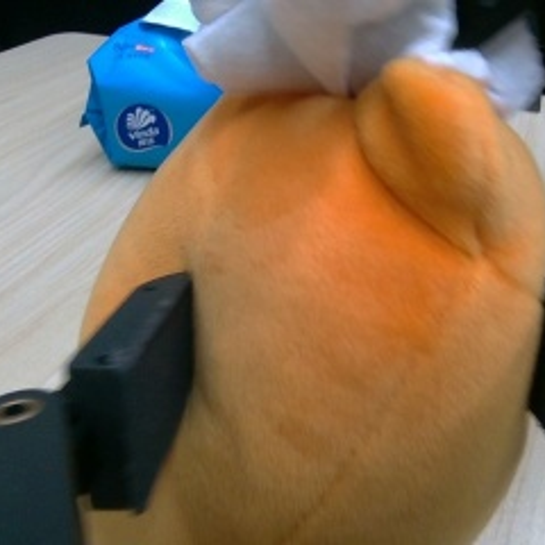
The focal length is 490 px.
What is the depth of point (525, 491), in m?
0.159
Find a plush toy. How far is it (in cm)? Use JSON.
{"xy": [344, 210], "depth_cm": 7.6}
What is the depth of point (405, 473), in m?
0.071
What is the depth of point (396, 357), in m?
0.071
